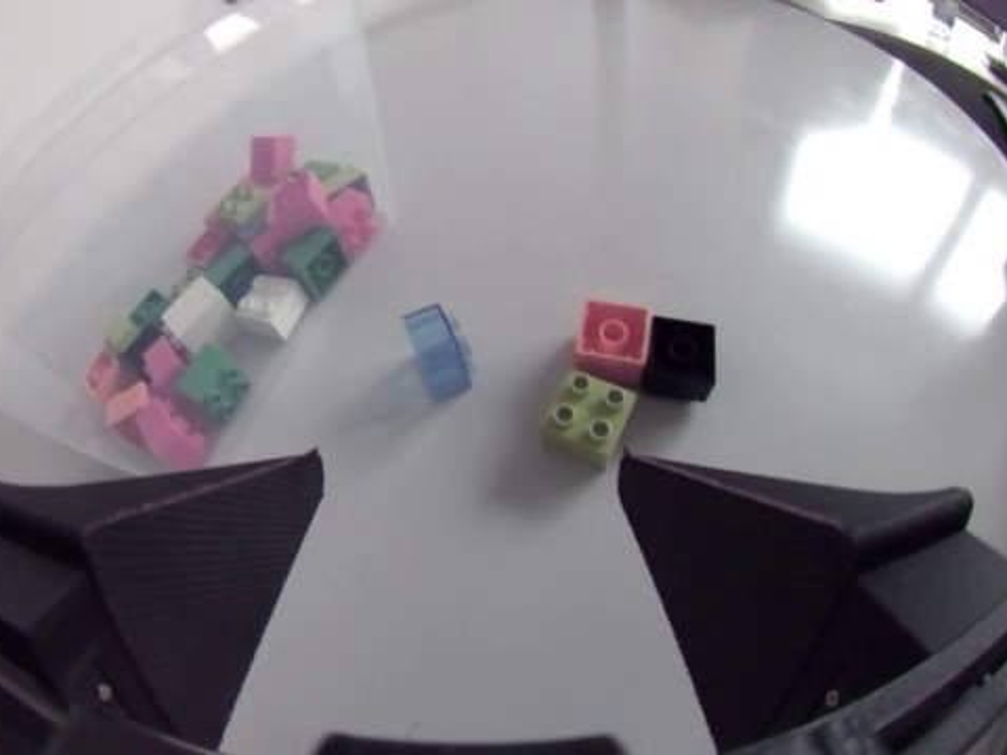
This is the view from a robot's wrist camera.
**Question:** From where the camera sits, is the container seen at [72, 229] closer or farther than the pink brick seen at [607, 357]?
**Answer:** Closer.

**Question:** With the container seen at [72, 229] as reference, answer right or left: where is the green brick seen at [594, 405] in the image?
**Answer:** Right.

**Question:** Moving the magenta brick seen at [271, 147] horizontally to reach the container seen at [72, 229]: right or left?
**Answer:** Left.

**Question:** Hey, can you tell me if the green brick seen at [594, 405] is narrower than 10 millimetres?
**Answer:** No.

